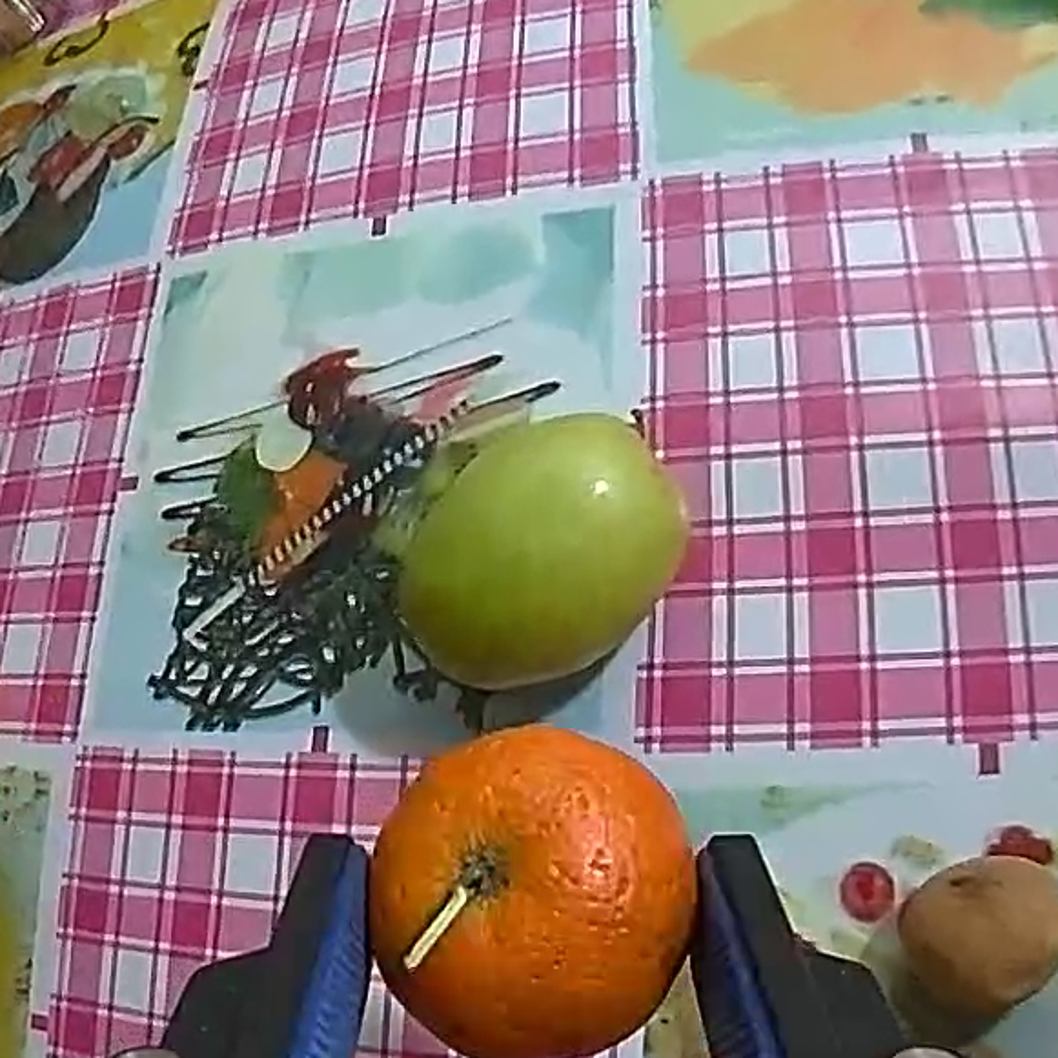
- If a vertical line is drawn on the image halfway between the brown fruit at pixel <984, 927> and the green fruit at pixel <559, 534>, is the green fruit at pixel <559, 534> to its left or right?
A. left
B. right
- A
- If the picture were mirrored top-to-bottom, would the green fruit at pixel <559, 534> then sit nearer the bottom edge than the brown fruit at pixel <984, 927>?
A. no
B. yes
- B
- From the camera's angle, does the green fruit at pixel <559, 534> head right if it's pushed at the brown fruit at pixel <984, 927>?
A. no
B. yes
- B
